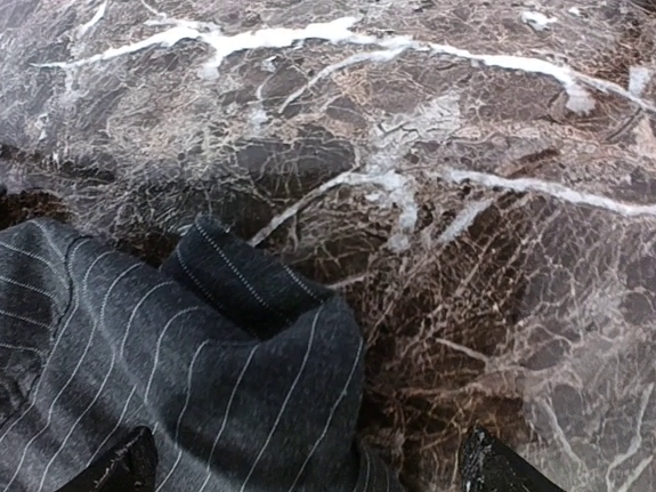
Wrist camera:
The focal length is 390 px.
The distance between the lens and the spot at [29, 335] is 11 centimetres.
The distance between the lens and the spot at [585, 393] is 10 centimetres.
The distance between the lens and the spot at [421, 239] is 12 centimetres.
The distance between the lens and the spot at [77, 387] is 11 centimetres.
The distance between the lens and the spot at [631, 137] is 10 centimetres.
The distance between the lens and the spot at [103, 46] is 15 centimetres.
